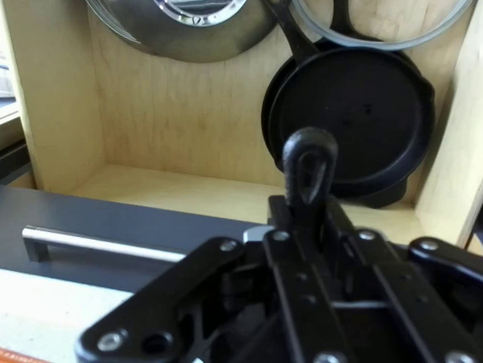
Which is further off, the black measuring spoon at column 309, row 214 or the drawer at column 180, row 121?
the drawer
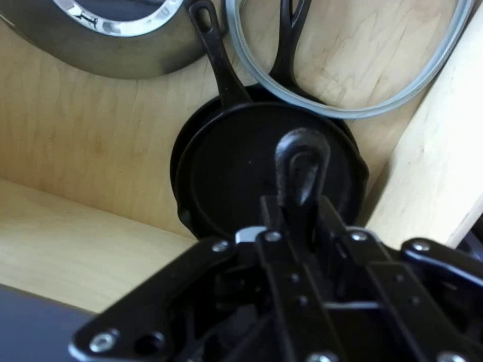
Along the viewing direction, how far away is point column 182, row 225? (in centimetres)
approximately 58.5 centimeters
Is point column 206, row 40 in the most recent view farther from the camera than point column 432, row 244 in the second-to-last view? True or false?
true
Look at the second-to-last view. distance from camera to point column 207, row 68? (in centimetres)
approximately 63.1 centimeters
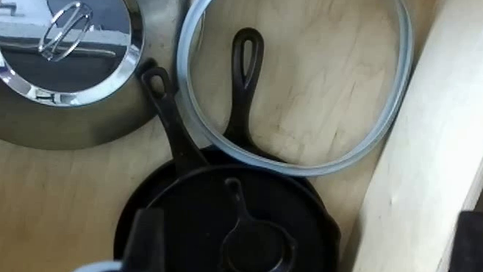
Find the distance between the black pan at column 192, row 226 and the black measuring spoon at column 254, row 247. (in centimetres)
approximately 8.1 centimeters
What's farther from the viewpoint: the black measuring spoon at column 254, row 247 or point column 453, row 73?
the black measuring spoon at column 254, row 247
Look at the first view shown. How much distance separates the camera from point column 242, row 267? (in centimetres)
approximately 11.9 centimeters
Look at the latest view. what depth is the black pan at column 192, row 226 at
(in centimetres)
approximately 63.7 centimeters
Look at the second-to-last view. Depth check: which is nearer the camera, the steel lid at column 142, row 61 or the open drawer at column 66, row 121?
the steel lid
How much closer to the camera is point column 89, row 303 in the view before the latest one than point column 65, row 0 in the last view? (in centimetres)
7.2 centimeters
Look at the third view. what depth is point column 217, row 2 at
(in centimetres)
approximately 60.5 centimeters
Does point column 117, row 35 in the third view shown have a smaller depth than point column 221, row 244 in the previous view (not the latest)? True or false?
false
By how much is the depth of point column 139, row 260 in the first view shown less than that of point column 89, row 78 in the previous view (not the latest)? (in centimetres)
15.2 centimeters
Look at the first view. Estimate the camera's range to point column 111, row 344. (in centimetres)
approximately 8.0 centimeters
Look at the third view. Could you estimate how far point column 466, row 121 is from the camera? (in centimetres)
approximately 51.5 centimeters
